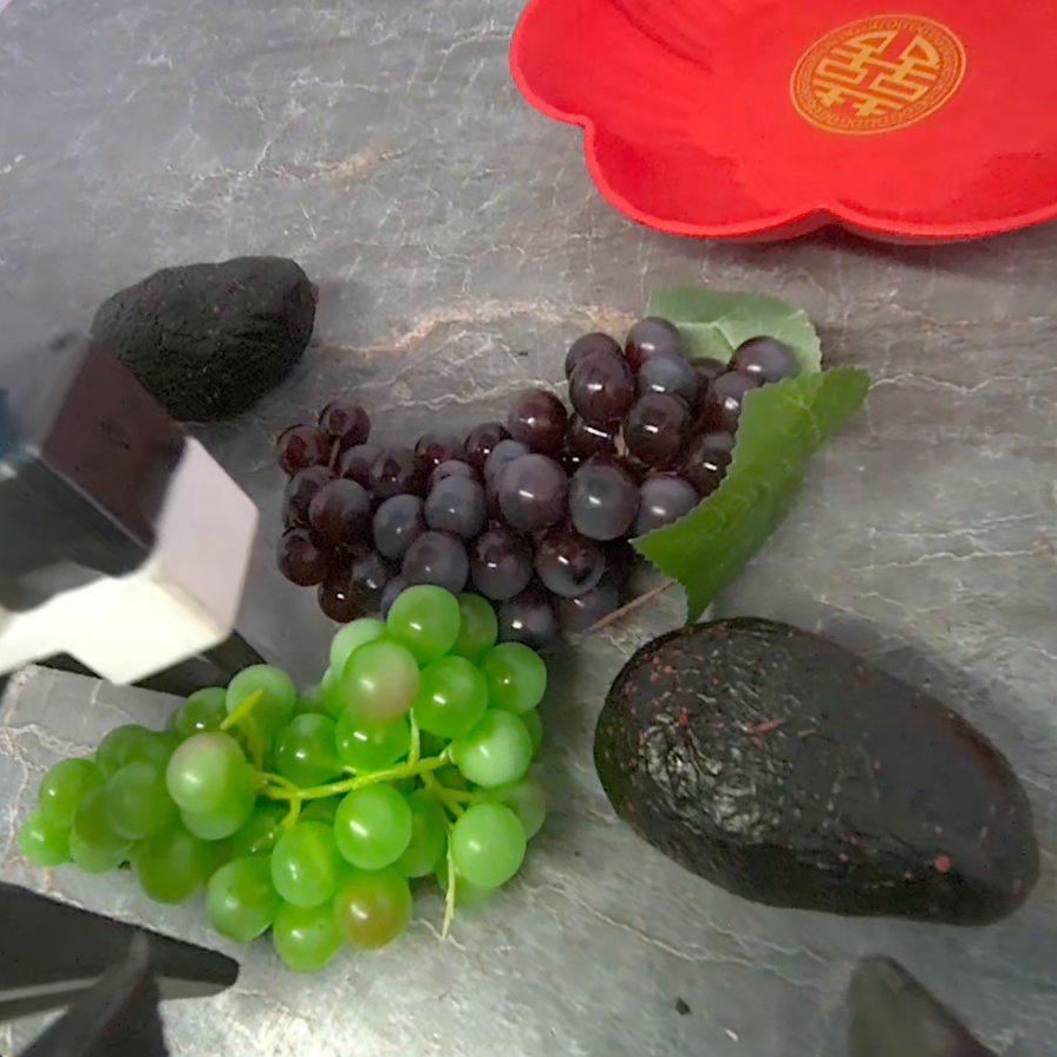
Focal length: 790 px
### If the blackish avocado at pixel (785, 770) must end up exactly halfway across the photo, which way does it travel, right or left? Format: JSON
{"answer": "left"}

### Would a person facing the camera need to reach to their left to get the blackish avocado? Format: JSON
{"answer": "yes"}

